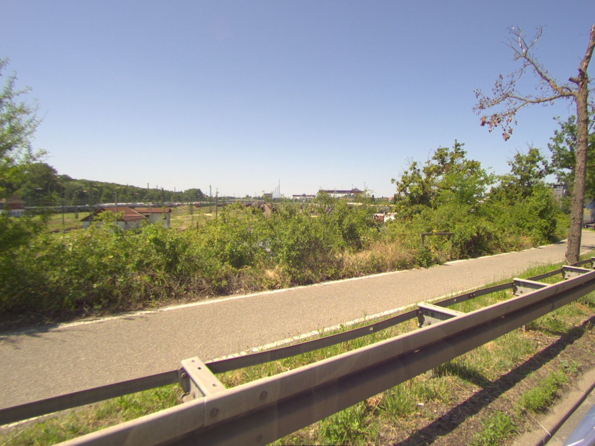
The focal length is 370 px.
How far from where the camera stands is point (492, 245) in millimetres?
12611

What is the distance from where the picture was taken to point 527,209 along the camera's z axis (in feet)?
60.6

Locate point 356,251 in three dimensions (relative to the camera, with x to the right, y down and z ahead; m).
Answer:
(1.43, 0.67, 8.92)

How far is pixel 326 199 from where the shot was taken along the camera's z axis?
9649 mm

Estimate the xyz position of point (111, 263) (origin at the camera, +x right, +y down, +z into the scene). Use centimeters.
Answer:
(-257, 54, 525)

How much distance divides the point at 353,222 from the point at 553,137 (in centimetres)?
1301

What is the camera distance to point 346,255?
7.84 metres

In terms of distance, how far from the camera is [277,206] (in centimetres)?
722

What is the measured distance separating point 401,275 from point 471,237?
4.61m

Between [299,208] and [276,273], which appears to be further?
[299,208]

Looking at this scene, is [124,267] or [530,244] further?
[530,244]

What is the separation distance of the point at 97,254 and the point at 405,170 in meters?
16.6

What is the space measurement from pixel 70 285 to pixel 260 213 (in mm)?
3289

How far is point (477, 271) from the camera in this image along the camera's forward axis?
8593mm

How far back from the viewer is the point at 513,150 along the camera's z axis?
93.9 feet

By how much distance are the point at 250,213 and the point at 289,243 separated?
0.98 meters

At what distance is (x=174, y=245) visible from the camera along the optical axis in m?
5.96

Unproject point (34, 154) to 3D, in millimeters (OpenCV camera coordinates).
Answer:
(-3404, -856, 4933)

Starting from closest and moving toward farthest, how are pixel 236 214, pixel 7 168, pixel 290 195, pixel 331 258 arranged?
1. pixel 7 168
2. pixel 236 214
3. pixel 331 258
4. pixel 290 195

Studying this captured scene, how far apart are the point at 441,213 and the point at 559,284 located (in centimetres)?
638

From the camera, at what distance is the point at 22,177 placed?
4281 millimetres

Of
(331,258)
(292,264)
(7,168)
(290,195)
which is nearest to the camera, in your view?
(7,168)

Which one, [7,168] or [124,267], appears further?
[124,267]
